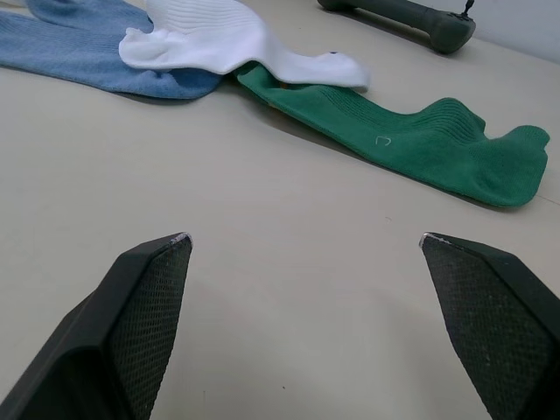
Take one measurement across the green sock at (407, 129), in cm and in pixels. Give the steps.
Actual size ≈ 20.4 cm
Edges: (235, 71), (541, 175)
Size in pixels = sqrt((541 - 235)^2 + (175 - 71)^2) = 323 px
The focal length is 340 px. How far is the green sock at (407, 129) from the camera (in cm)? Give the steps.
Distance = focal length * actual size / size in pixels = 340 * 20.4 / 323 = 21.5 cm
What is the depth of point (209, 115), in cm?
22.3
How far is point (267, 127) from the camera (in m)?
0.224
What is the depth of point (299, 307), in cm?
12.9
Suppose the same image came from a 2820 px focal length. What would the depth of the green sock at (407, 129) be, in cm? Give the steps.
Distance = focal length * actual size / size in pixels = 2820 * 20.4 / 323 = 178.1 cm
